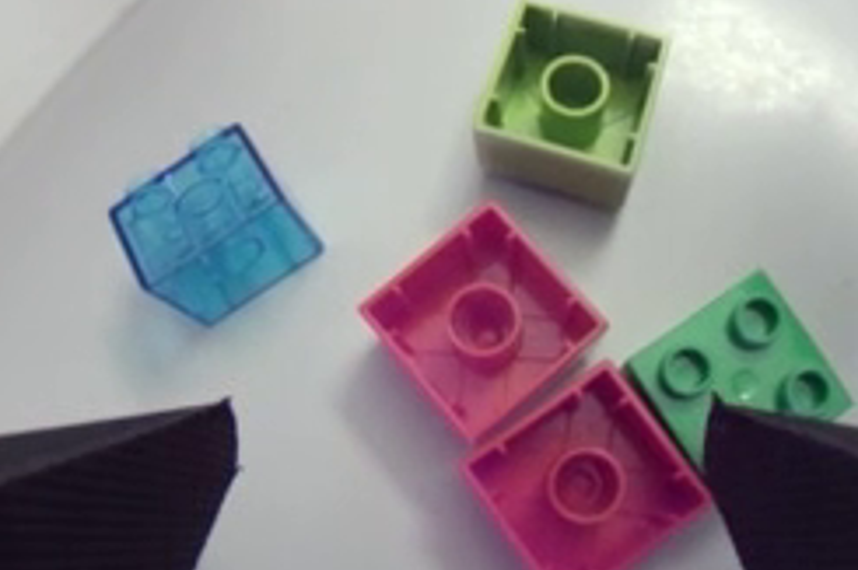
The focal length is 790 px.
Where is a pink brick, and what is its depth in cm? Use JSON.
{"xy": [583, 480], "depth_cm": 13.0}
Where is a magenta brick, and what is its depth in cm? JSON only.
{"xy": [481, 316], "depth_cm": 14.2}
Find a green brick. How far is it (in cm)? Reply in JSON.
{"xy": [737, 351], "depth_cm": 13.6}
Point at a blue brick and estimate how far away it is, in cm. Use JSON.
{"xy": [208, 225], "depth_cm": 13.9}
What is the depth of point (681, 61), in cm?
17.6
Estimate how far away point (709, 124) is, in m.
0.17
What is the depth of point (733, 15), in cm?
17.9
